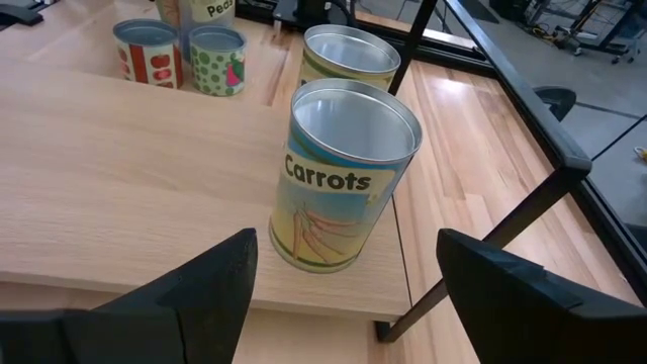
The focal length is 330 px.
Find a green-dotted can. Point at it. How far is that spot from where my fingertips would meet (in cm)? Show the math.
Where the fingertips would meet: pixel (352, 239), depth ~ 10.9 cm
Green-dotted can: pixel (218, 41), depth ~ 37.2 cm
Forward = object depth - fingertip depth = 37.2 - 10.9 = 26.3 cm
Right of the fingertips ~ -12.7 cm
Down from the fingertips ~ -18.1 cm
Straight-line distance = sqrt(forward**2 + right**2 + down**2) = sqrt(26.3**2 + (-12.7)**2 + (-18.1)**2) = 34.4 cm
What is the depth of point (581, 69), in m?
3.199
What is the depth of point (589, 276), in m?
0.320
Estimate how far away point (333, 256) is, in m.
0.192
